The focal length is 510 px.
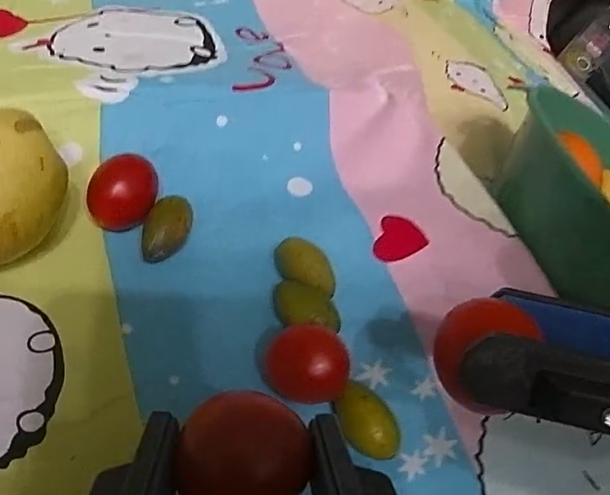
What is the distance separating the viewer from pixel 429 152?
10.87 inches

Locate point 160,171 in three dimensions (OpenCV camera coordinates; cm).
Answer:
(-6.5, -3.5, 22.0)

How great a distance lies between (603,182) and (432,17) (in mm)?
293

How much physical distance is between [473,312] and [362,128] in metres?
0.17

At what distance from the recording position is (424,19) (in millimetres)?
490

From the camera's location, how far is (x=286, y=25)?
0.35 m

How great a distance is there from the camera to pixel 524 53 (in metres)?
0.64

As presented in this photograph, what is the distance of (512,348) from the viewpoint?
0.11m

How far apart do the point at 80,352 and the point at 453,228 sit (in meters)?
0.18

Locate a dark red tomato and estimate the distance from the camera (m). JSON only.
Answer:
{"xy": [244, 472], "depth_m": 0.096}

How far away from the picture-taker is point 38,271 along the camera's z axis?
0.18 m

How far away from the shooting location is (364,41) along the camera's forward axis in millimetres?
378

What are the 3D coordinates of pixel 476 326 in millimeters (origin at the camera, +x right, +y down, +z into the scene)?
(47, 20, 130)

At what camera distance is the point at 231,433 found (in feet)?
0.33

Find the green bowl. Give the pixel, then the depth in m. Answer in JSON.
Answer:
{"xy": [561, 209], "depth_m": 0.219}

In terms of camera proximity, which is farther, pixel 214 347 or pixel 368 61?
pixel 368 61

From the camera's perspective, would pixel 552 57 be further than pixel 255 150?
Yes

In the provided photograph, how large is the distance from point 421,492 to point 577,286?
4.84 inches

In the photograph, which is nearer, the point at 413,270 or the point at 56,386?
the point at 56,386
